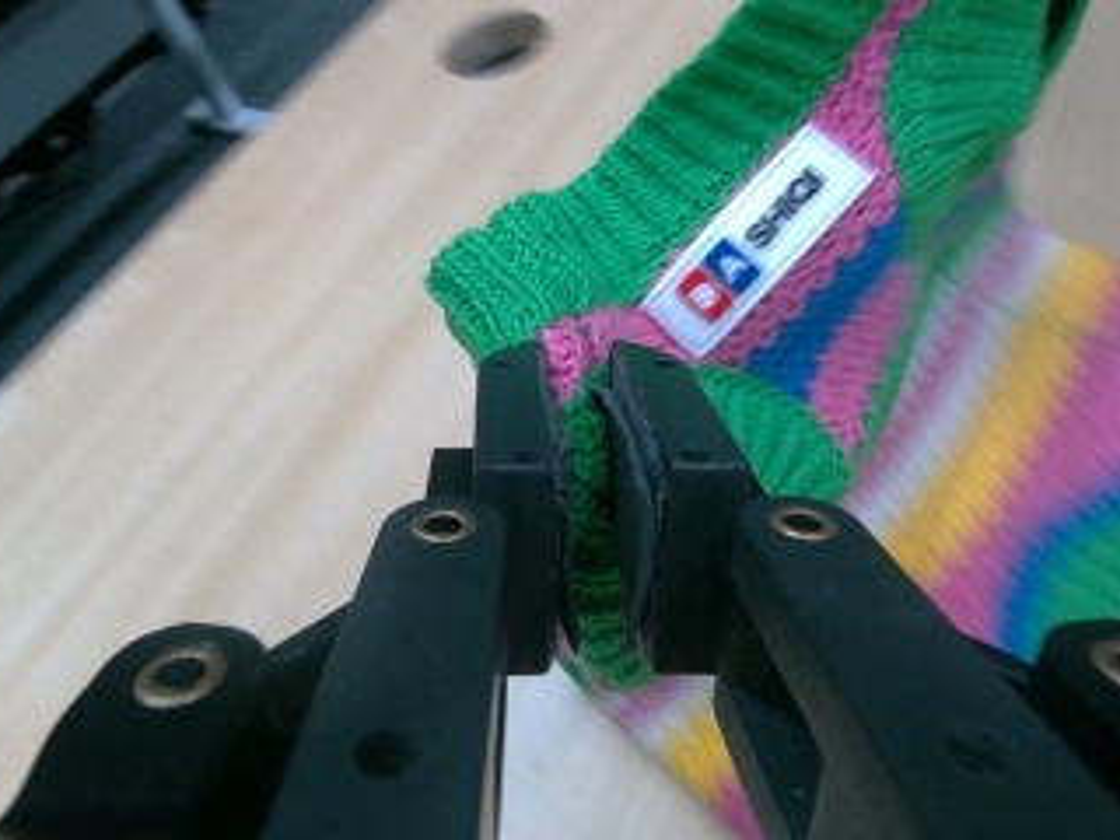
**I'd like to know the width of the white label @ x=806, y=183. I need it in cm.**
1.4

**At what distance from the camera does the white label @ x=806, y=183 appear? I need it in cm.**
13.0

